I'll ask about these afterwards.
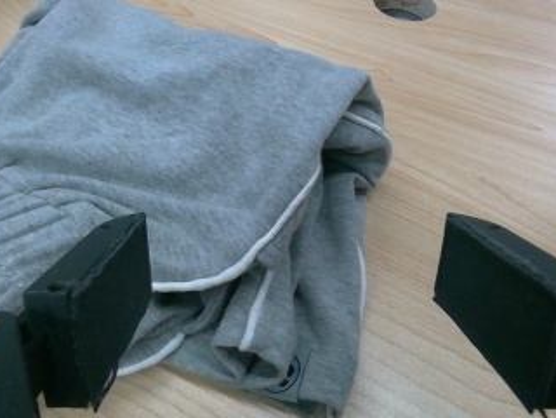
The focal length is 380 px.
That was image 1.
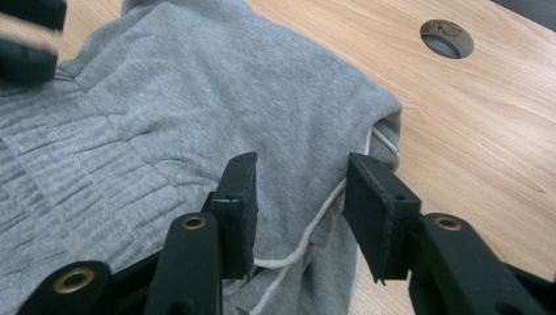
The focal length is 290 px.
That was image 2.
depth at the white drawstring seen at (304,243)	0.102 m
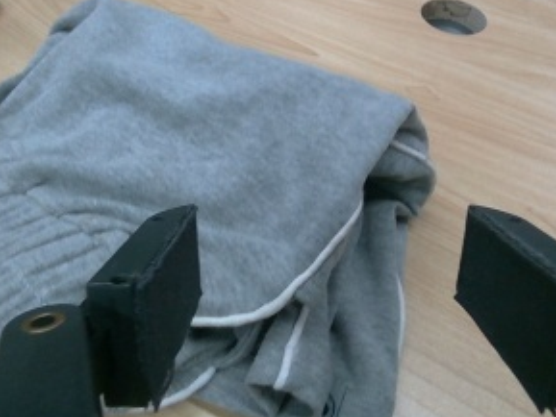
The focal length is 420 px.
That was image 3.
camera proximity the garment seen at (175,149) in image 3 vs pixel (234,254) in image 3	pixel (234,254) in image 3
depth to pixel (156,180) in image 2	0.134 m
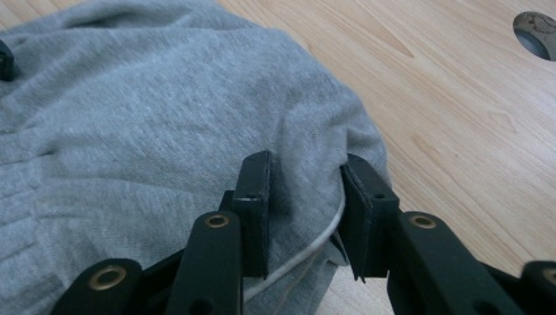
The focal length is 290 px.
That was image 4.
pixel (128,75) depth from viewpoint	0.135 m
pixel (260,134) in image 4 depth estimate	0.110 m
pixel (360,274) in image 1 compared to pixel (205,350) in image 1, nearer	pixel (205,350) in image 1
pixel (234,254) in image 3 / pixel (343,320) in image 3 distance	0.053 m
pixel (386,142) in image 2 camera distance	0.142 m
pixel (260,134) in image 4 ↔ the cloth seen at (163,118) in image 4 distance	0.041 m
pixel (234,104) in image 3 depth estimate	0.165 m
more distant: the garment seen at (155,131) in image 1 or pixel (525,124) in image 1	pixel (525,124) in image 1
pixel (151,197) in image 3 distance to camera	0.155 m
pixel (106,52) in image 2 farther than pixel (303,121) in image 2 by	0.056 m
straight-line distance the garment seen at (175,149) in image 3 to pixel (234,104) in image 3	0.031 m
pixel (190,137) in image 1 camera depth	0.147 m
